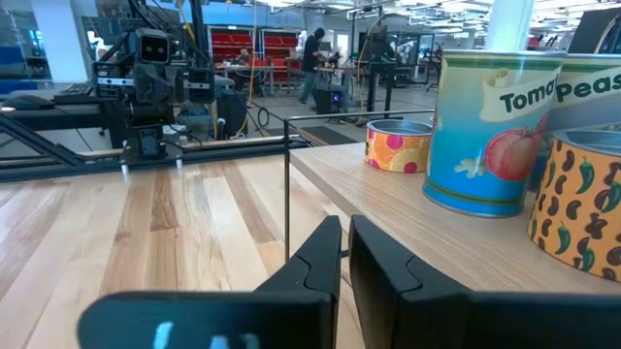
I'd like to know the distance between the point at column 472, row 171 and the point at column 239, row 39. (in m) Number only. 4.981
I'm checking: the point at column 580, row 192 further than 0.06 meters from the camera? yes
what depth is the point at column 379, row 250 at
(in m) Number only. 0.077
The point at column 286, row 100 further away than the point at column 73, row 297? yes
Give the depth of the point at column 239, row 39 relative to the camera. (in m) Number only. 4.583
What's the length of the vector from the point at column 286, row 100 to the point at column 73, row 297? (in m) Number only. 4.768
Tell me which of the point at column 472, row 171 and the point at column 145, row 93 is more distant from the lens. point at column 145, row 93
